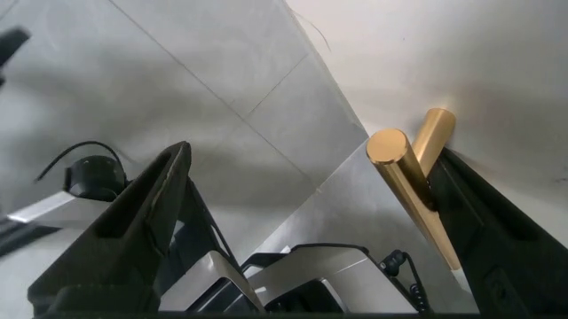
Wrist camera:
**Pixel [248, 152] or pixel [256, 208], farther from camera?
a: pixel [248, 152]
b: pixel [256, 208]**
b

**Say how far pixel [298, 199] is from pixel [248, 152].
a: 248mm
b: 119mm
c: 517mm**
a

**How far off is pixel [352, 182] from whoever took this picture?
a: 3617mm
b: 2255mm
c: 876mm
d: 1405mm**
c

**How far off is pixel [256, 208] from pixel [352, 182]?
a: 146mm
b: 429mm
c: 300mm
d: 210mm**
c

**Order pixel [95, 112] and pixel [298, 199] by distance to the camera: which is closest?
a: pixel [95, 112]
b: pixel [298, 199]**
a

